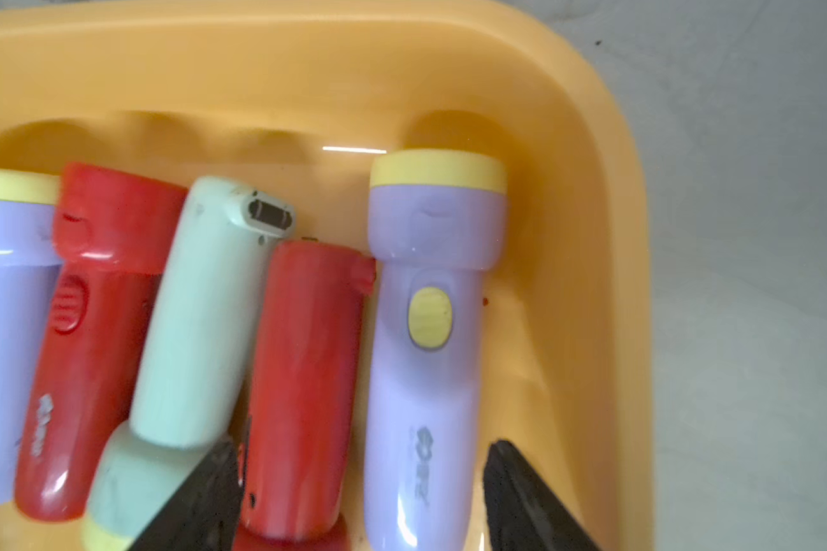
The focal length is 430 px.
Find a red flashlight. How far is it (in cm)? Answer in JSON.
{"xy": [117, 211], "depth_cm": 15.1}
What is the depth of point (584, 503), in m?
0.113
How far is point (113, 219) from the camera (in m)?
0.151
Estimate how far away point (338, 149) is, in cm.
17.7
